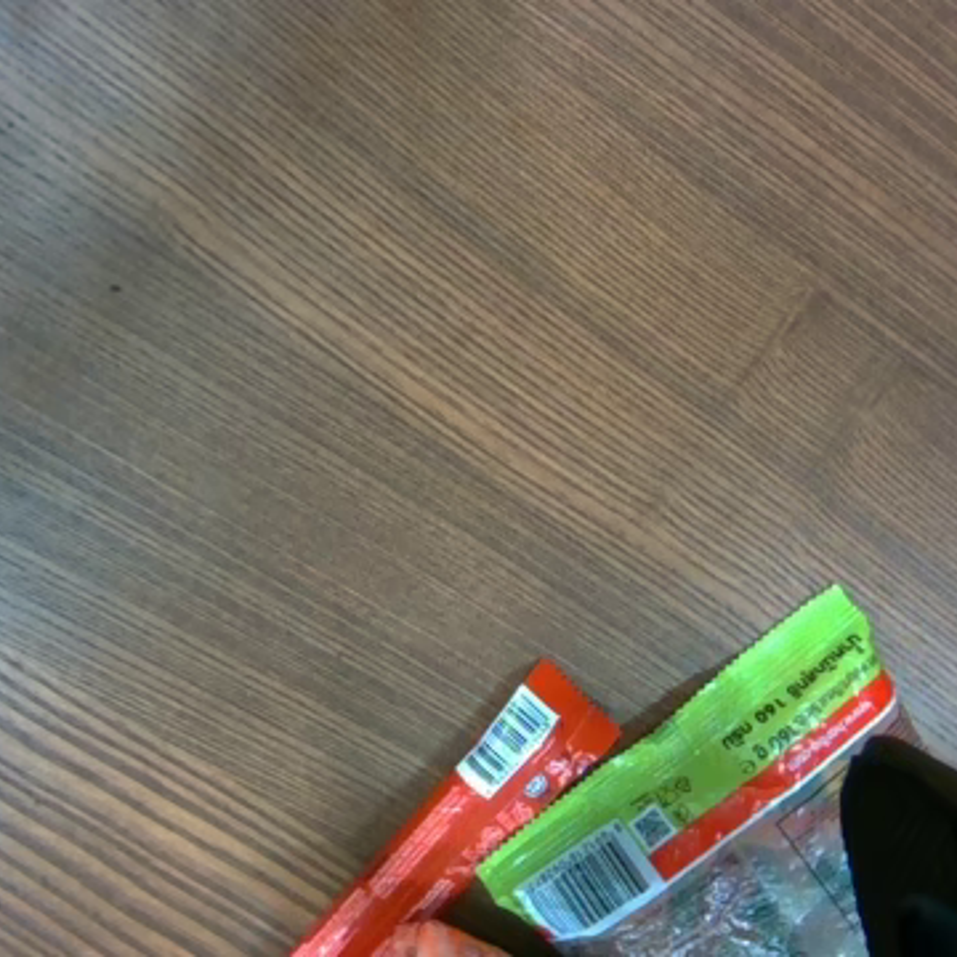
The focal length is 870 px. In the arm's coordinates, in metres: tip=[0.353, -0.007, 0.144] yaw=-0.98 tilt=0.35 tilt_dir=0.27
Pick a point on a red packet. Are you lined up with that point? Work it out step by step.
Red packet: pixel (551, 735)
Spot straight below the gripper: (356, 527)
Offset right in the picture ≈ 0.059 m
Offset up in the picture ≈ -0.064 m
Picture right, in the arm's axes = (cos(yaw), sin(yaw)) = (cos(-0.98), sin(-0.98)) = (0.557, -0.830)
Picture up, in the arm's axes = (-sin(yaw), cos(yaw)) = (0.830, 0.557)
Move = offset right × picture right + offset up × picture up = 0.059 × (0.557, -0.830) + (-0.064) × (0.830, 0.557) = (-0.020, -0.085) m
New position = tip + move = (0.353, -0.007) + (-0.020, -0.085) = (0.333, -0.092) m
Length of the move = √((-0.020)² + (-0.085)²) = 0.087 m
Lined up (within 0.02 m)? 0.087 ≥ 0.02, so no
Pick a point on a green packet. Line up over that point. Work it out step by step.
Green packet: pixel (679, 859)
Spot straight below the gripper: (356, 527)
Offset right in the picture ≈ 0.099 m
Offset up in the picture ≈ -0.102 m
Picture right, in the arm's axes = (cos(yaw), sin(yaw)) = (cos(-0.98), sin(-0.98)) = (0.557, -0.830)
Picture up, in the arm's axes = (-sin(yaw), cos(yaw)) = (0.830, 0.557)
Move = offset right × picture right + offset up × picture up = 0.099 × (0.557, -0.830) + (-0.102) × (0.830, 0.557) = (-0.030, -0.139) m
New position = tip + move = (0.353, -0.007) + (-0.030, -0.139) = (0.323, -0.146) m
Length of the move = √((-0.030)² + (-0.139)²) = 0.142 m
Lined up to begin with (within 0.02 m)? 0.142 ≥ 0.02, so no
